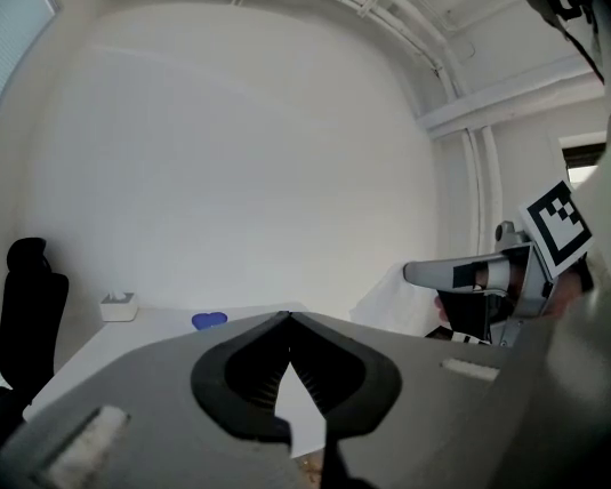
So is the spot at pixel x=212, y=227 further from the camera than 1000 mm, would you say? Answer yes or no. -> No.
distance from camera to the spot at pixel x=346, y=296? -> The z-distance from the camera to the spot at pixel x=346, y=296 is 931 mm.
Determine the distance from the blue lid seen at x=208, y=321 to the spot at pixel x=386, y=184. -> The segment joining the blue lid seen at x=208, y=321 and the spot at pixel x=386, y=184 has a length of 1150 mm.
what is distance of the blue lid seen at x=208, y=321 to the camera -> The depth of the blue lid seen at x=208, y=321 is 441 mm.
Need to know how much deeper the spot at pixel x=386, y=184 is than the spot at pixel x=263, y=275. -> Subtracting the depth of the spot at pixel x=263, y=275 from that of the spot at pixel x=386, y=184 gives 290 mm.
Need depth of the spot at pixel x=215, y=99 from the camera. -> The camera is separated from the spot at pixel x=215, y=99 by 542 mm.
